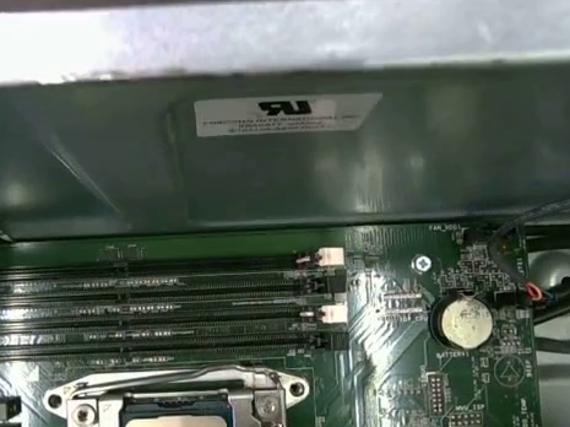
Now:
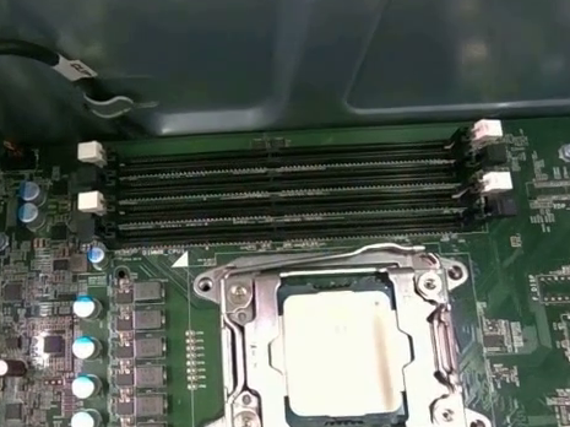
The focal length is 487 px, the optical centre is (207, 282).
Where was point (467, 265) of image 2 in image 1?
[310, 381]
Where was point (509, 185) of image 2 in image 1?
[344, 319]
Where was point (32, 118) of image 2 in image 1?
out of view
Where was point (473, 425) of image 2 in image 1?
out of view
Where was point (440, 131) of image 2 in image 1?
[295, 241]
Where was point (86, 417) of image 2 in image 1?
out of view
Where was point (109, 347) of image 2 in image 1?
out of view
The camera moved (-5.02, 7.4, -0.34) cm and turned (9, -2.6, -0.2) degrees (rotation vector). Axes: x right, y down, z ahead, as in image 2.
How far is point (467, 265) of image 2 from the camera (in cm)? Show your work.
In image 1: (310, 381)
Lens distortion: small
Corrected for the turn = (310, 381) rotated by (-9, 2.6, 0.2) degrees = (338, 466)
Parallax in y = 466 - 265 = 201 px
Pixels from centre = 466 - 282 = 184 px
Depth = (focal length * move down - pixels from centre * move ahead) / parallax = (487 * 7.4 - 184 * (-0.34)) / 201 = (3603.8 - (-62.56)) / 201 = 3666.36 / 201 = 18.2 cm
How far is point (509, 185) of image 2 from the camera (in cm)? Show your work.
In image 1: (344, 319)
Lens distortion: small
Corrected for the turn = (344, 319) rotated by (-9, 2.6, 0.2) degrees = (372, 399)
Parallax in y = 399 - 185 = 214 px
Pixels from centre = 399 - 282 = 117 px
Depth = (focal length * move down - pixels from centre * move ahead) / parallax = (487 * 7.4 - 117 * (-0.34)) / 214 = (3603.8 - (-39.78)) / 214 = 3643.58 / 214 = 17.0 cm
